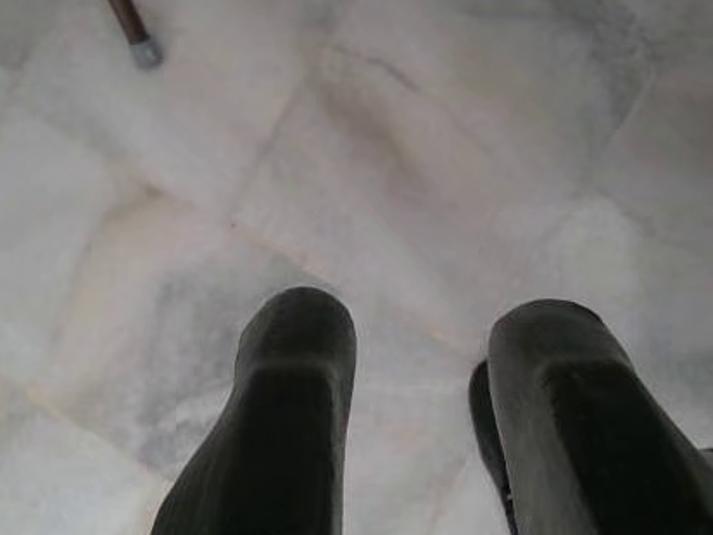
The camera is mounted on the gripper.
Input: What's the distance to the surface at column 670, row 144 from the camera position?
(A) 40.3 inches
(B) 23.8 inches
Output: (B) 23.8 inches
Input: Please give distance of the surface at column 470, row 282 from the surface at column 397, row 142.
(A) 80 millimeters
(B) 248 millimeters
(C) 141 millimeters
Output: (C) 141 millimeters
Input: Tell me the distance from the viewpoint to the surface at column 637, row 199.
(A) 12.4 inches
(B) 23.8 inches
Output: (B) 23.8 inches
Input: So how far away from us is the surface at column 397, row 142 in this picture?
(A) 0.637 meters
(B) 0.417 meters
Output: (A) 0.637 meters
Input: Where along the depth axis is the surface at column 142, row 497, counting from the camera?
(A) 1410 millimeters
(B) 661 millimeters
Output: (B) 661 millimeters
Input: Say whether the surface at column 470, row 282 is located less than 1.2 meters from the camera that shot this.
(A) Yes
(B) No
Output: (A) Yes
